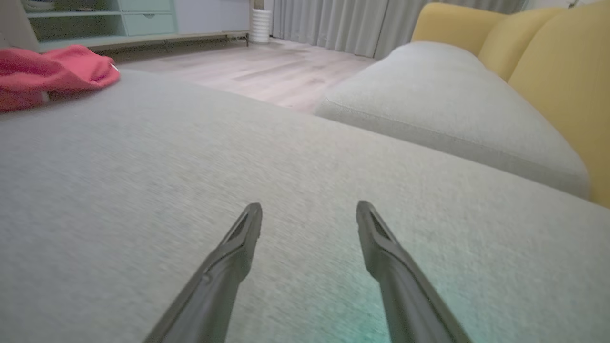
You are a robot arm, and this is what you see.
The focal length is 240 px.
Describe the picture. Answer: Two dark gripper fingers reach over a grey upholstered seat with yellow backrest cushions at the right, a crumpled red cloth at the left, and a pale green cabinet, light wooden floor and grey curtains in the background.
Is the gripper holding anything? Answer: No, there is nothing between the gripper's fingers.
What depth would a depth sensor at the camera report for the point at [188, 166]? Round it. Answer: 0.18m.
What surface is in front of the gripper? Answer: It is a light grey, fabric-covered cushioned surface that looks like part of a sofa.
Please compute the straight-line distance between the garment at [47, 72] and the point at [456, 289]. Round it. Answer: 0.42m.
